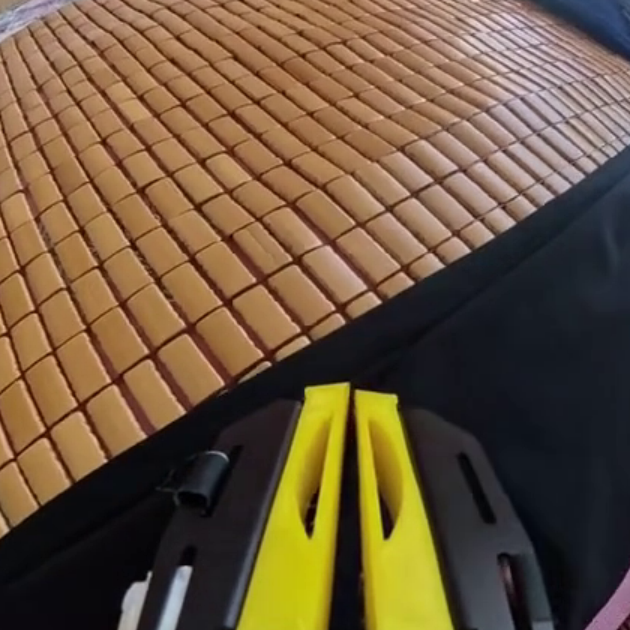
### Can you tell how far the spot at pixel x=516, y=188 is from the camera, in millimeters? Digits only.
281

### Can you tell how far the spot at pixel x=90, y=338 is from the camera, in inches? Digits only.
8.7

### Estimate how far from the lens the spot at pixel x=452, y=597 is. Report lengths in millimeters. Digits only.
58

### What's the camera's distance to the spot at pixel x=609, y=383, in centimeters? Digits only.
20.2

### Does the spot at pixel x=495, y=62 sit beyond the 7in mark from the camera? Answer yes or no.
Yes

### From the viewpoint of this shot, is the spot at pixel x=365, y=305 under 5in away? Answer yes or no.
No

